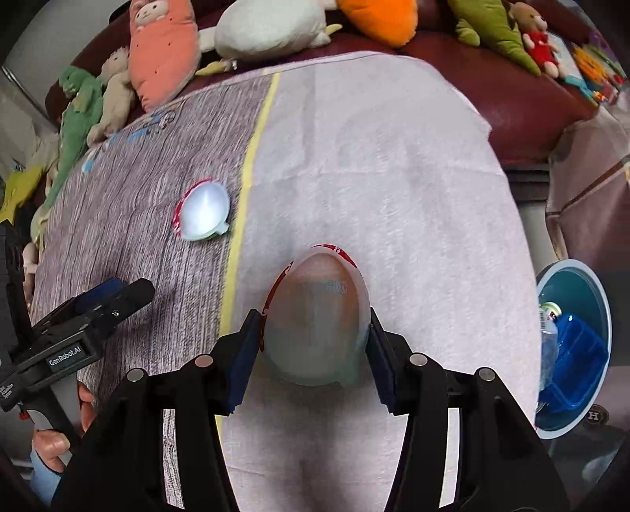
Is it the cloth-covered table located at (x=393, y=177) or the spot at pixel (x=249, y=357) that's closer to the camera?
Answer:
spot at pixel (x=249, y=357)
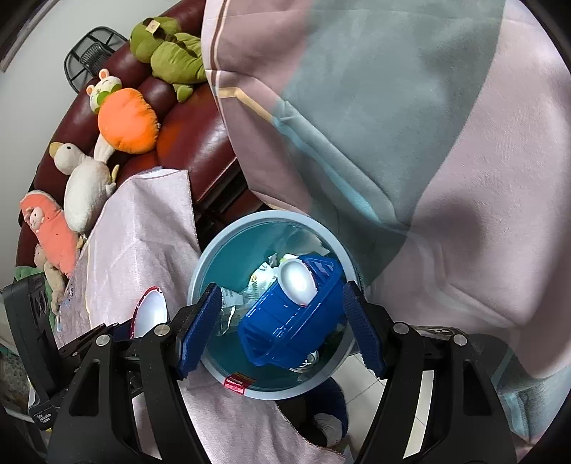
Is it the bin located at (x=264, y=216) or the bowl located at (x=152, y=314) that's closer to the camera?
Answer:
bowl
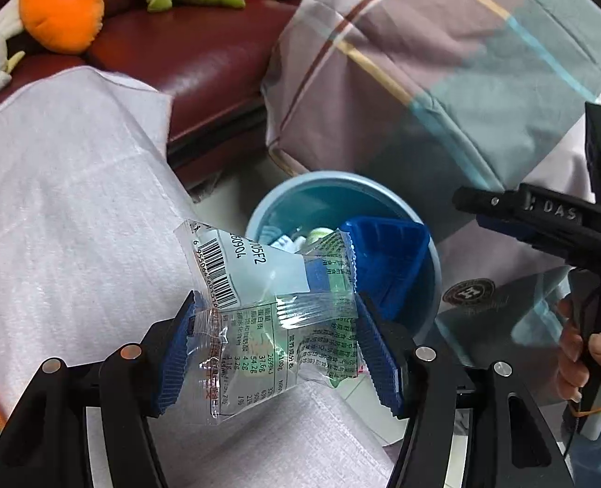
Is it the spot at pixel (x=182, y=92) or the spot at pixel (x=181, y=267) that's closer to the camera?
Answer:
spot at pixel (x=181, y=267)
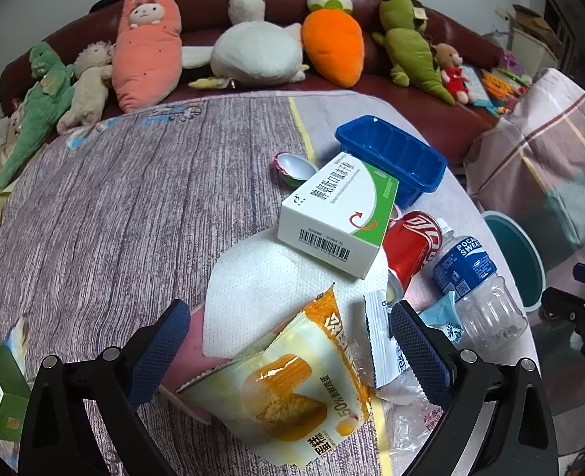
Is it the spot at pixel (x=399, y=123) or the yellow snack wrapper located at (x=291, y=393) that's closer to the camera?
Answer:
yellow snack wrapper located at (x=291, y=393)
